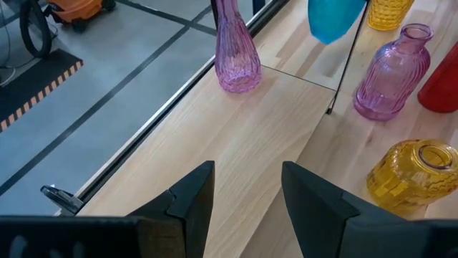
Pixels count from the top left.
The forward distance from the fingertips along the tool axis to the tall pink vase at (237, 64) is 23 cm.
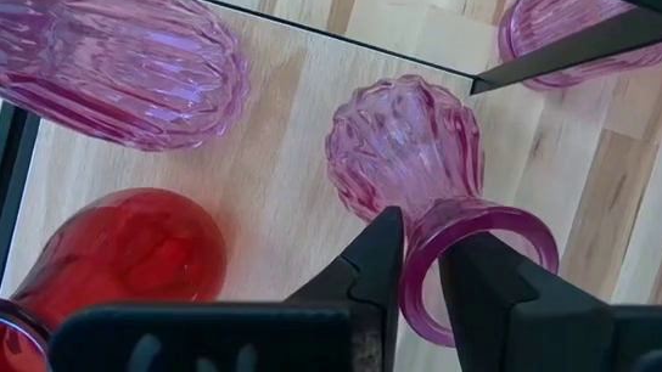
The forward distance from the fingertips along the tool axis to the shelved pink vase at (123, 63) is 3 cm.
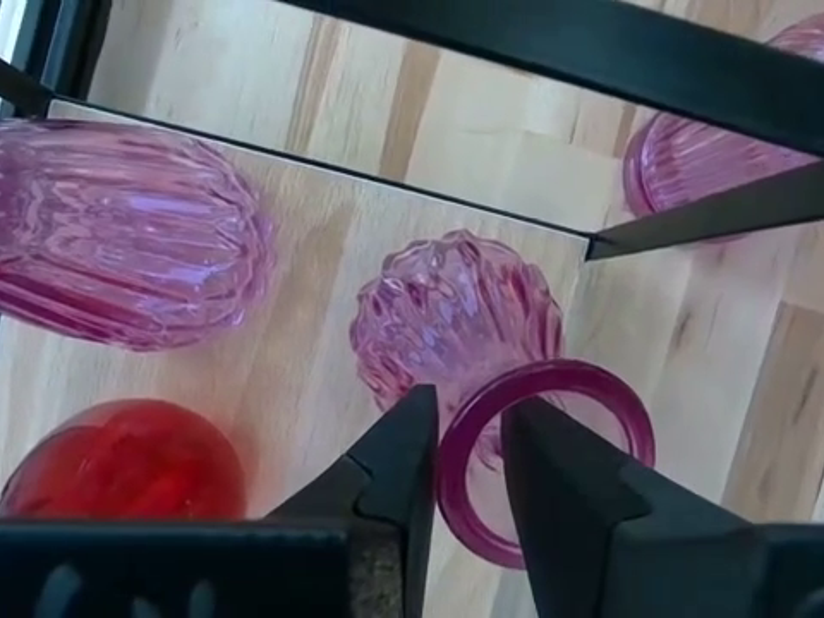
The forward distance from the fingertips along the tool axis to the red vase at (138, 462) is 3 cm.
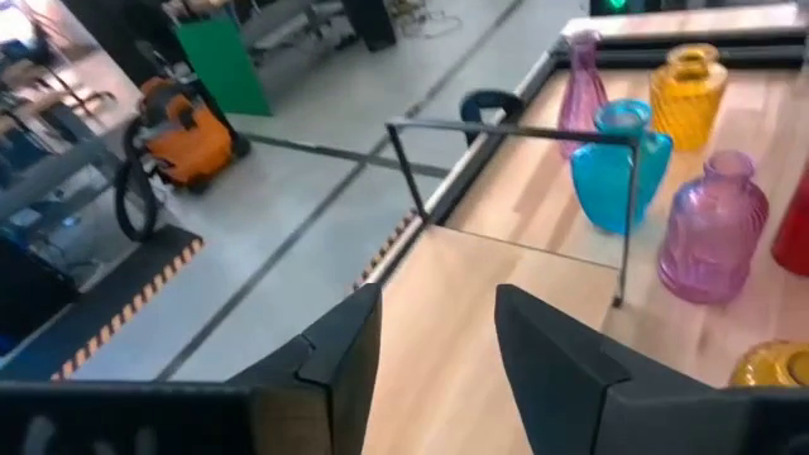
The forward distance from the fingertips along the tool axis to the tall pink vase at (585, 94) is 38 cm.
